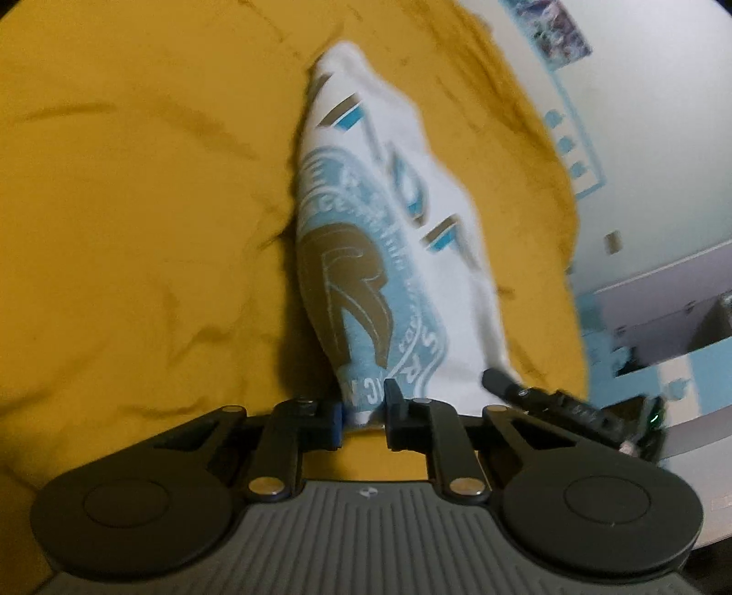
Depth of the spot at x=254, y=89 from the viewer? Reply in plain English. Maybe 7.3 in.
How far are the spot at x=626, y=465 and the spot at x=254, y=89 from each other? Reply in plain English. That's roughly 10.3 in.
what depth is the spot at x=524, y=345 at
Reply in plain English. Approximately 19.7 in.
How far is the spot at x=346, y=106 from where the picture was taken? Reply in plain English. 9.1 in or so.
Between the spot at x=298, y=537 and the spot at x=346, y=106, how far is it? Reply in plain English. About 10.4 in.
